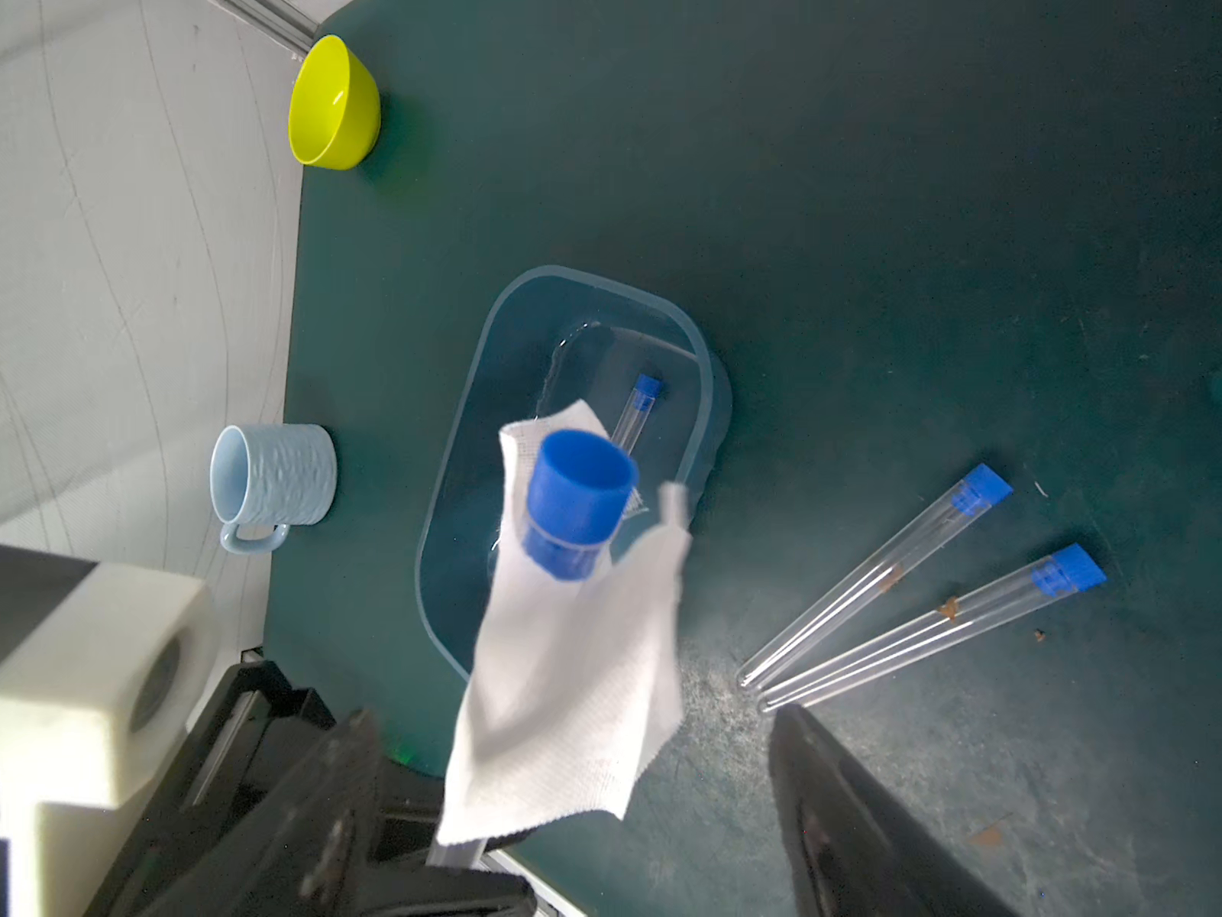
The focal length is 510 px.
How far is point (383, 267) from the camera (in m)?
0.52
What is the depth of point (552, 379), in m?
0.38
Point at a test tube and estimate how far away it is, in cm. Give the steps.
Pixel: (971, 498)
Edge pixels: (738, 682), (998, 475)
Apparent size = √((998 − 738)² + (682 − 475)²) = 332 px
Actual size ≈ 15.8 cm
Depth = focal length × actual size / apparent size = 510 × 15.8 / 332 = 24.3 cm
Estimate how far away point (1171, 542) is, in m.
0.20
